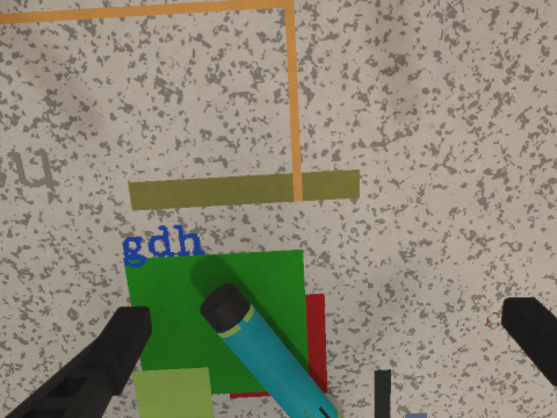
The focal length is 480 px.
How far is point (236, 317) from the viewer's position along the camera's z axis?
0.182 metres

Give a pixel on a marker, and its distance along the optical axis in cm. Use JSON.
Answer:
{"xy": [265, 354], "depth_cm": 18.7}

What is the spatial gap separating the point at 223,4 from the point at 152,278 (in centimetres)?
10.8

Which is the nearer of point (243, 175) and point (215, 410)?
point (243, 175)

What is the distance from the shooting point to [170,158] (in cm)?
18.0

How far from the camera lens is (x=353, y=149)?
0.587ft

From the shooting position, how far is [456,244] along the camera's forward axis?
19.1 cm

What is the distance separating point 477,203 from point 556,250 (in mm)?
40

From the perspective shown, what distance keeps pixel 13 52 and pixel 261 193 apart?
0.330 feet

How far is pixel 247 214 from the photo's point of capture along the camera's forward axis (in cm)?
18.7

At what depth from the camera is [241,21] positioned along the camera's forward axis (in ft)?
0.542

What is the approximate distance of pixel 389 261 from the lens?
19.3 cm

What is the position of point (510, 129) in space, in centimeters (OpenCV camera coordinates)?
(8.6, -3.0, 17.7)

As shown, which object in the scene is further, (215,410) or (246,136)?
(215,410)

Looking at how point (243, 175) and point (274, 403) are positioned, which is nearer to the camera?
point (243, 175)

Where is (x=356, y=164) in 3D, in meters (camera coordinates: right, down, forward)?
(0.030, -0.017, 0.181)

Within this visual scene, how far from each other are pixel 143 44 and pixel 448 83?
0.109 meters

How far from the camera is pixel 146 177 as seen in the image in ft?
0.596
